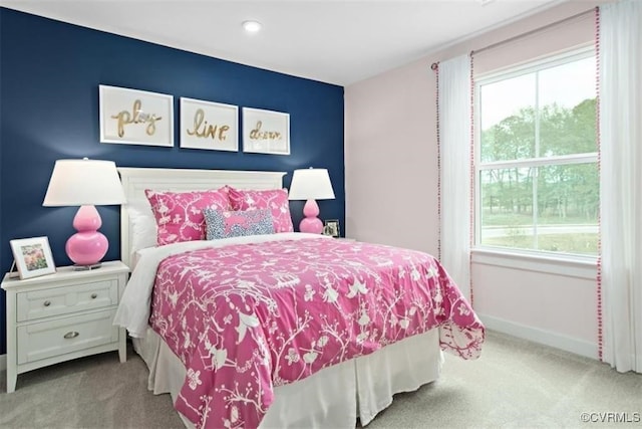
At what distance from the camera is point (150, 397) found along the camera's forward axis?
6.97 feet

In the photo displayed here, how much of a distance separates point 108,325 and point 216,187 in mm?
1466

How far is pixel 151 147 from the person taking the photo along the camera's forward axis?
3.23m

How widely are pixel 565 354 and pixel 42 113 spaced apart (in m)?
4.20

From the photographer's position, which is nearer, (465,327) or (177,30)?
(465,327)

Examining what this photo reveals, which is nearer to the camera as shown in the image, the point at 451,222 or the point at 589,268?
the point at 589,268

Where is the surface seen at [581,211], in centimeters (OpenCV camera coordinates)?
(193, -2, 274)

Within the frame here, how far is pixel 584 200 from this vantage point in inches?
107

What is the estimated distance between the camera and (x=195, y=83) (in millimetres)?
3445

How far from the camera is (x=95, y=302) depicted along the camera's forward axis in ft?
8.22

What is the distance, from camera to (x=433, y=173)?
3.62m

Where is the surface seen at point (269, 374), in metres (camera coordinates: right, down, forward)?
(-0.20, 0.61, 1.40)

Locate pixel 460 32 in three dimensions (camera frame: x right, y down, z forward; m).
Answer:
(1.19, -1.55, 3.14)

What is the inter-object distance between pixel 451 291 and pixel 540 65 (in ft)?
6.57

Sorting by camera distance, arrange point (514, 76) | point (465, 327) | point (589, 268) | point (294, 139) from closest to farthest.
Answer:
point (465, 327), point (589, 268), point (514, 76), point (294, 139)

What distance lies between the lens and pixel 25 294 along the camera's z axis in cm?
226

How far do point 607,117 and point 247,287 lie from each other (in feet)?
8.38

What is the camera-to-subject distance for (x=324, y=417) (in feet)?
5.67

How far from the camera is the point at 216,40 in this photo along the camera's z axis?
323 centimetres

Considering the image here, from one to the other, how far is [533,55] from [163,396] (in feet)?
11.5

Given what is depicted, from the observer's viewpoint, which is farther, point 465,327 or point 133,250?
point 133,250

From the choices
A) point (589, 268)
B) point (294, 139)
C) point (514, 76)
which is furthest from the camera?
point (294, 139)

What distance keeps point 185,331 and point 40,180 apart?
188 centimetres
